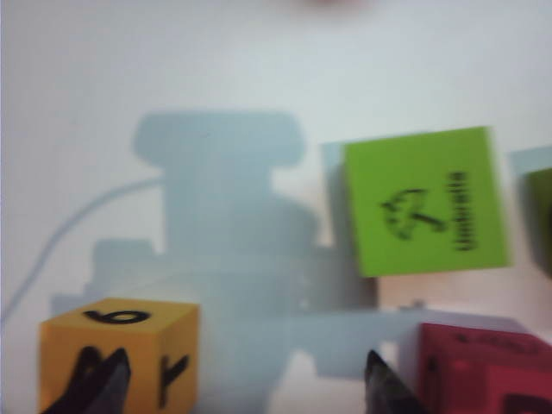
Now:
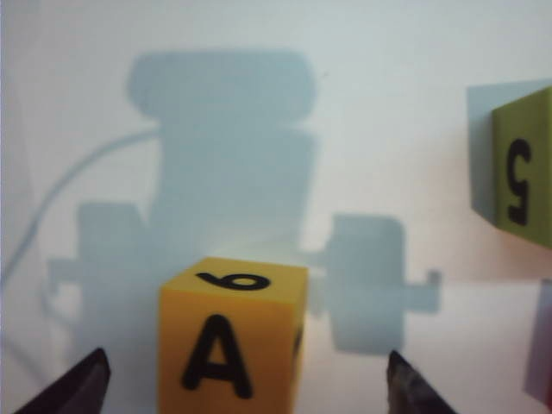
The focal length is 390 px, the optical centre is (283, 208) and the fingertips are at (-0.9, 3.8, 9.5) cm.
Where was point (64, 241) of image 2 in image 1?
out of view
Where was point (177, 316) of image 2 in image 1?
[55, 348]
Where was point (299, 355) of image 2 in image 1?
[182, 383]
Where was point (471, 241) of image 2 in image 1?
[334, 274]
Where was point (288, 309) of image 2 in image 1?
[150, 339]
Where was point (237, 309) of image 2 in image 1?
[107, 341]
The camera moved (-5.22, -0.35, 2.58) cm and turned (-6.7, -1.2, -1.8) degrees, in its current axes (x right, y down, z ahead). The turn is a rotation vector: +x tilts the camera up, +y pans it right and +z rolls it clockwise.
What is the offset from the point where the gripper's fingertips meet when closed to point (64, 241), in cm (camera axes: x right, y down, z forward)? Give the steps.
Same point in image 1: out of view, so can't triangulate
Depth by eye ~ 20.5 cm
Right of the camera = (x - centre x) * depth / focal length = (64 - 283) * 20.5 / 390 = -11.5 cm
Down from the camera = (y - centre y) * depth / focal length = (241 - 208) * 20.5 / 390 = 1.7 cm
Offset = (right, down, depth) - fingertips = (-11.5, 1.7, 20.5) - (-0.9, 3.8, 9.5) = (-10.6, -2.1, 11.0) cm
Would closing now pinch that exact spot? no
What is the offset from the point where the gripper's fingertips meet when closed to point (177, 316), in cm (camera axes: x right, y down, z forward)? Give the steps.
Same point in image 1: (55, 348)
Lens distortion: small
Corrected for the turn = (55, 348) rotated by (6.7, 1.2, 1.8) degrees = (70, 290)
Disparity in x = 70 - 177 = -107 px
Pixels from centre = 70 - 283 = -213 px
Depth = (focal length * move right - pixels from centre * move ahead) / disparity = (390 * (-5.22) - (-213) * 2.58) / (-107) = (-2035.8 - (-549.54)) / (-107) = -1486.26 / (-107) = 13.9 cm
Right of the camera = (x - centre x) * depth / focal length = (177 - 283) * 13.9 / 390 = -3.8 cm
Down from the camera = (y - centre y) * depth / focal length = (316 - 208) * 13.9 / 390 = 3.8 cm
Offset = (right, down, depth) - fingertips = (-3.8, 3.8, 13.9) - (-0.9, 3.8, 9.5) = (-2.9, 0.0, 4.4) cm
Would closing now pinch that exact spot? no
